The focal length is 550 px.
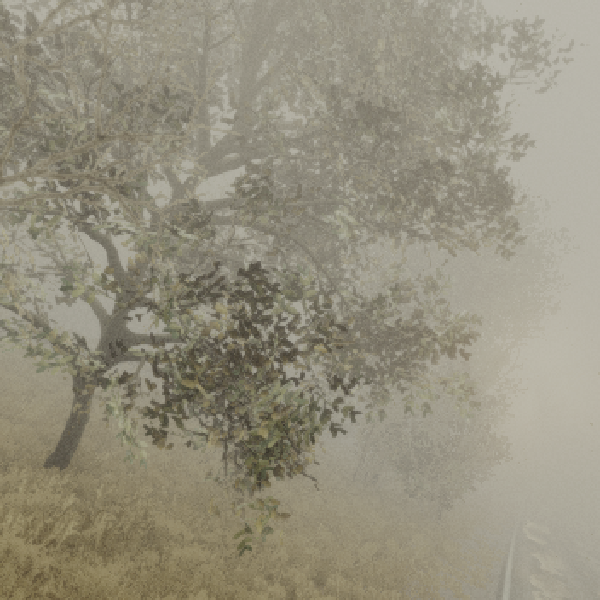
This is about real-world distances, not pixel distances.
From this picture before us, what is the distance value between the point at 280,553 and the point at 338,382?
17.8ft

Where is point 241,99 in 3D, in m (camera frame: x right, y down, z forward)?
(-1.28, -4.67, 12.92)

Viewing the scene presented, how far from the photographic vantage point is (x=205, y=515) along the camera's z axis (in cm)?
1290

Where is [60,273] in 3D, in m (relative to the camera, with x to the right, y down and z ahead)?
(-5.95, -0.67, 14.61)

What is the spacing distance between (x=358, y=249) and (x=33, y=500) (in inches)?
859

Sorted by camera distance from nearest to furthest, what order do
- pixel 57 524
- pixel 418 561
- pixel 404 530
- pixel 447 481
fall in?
pixel 57 524, pixel 418 561, pixel 404 530, pixel 447 481

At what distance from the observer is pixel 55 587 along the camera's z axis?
7.40m

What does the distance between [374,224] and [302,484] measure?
35.7ft

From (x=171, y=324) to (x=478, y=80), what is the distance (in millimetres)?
6714

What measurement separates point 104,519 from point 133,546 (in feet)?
2.19

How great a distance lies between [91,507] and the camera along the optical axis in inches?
424

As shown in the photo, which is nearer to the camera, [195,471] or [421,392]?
[421,392]

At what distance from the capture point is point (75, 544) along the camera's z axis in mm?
8728

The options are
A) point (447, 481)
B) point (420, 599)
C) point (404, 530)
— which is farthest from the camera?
point (447, 481)

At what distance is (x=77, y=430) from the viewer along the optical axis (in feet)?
38.8

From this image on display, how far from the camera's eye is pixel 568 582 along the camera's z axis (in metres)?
21.2

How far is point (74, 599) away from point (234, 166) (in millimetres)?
8689

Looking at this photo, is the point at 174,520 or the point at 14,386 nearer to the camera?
the point at 174,520

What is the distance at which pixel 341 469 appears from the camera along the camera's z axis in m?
28.1

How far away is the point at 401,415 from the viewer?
2514 cm

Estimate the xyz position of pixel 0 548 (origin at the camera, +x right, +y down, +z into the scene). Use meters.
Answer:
(-3.62, 3.05, 7.20)

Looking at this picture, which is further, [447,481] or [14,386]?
[447,481]

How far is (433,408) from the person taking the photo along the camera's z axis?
24.1m
